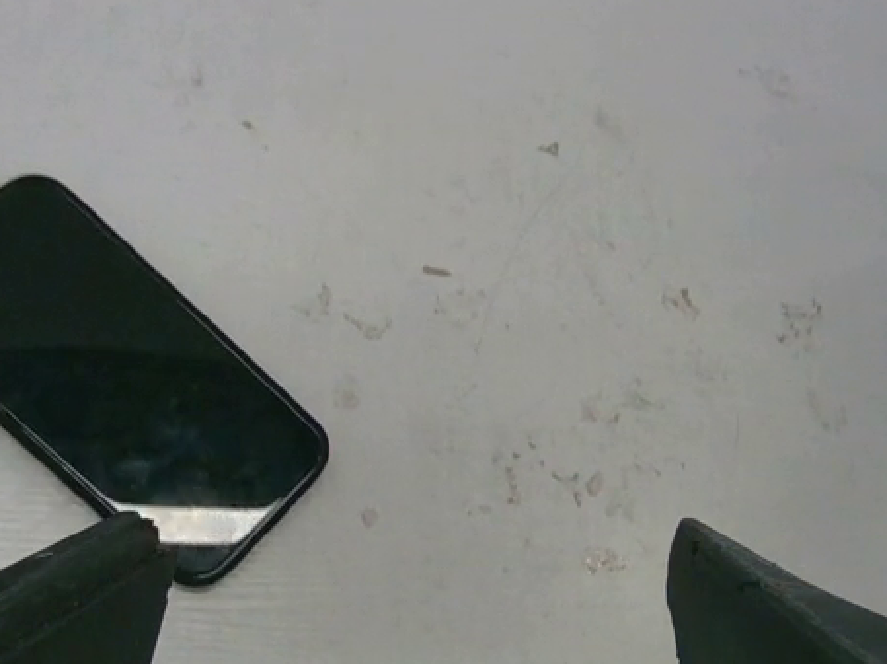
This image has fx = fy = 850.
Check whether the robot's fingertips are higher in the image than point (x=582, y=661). Yes
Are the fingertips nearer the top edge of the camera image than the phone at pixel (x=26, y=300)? No
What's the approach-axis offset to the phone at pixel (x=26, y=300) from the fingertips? Approx. 135 millimetres
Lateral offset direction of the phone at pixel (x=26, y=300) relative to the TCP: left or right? Left
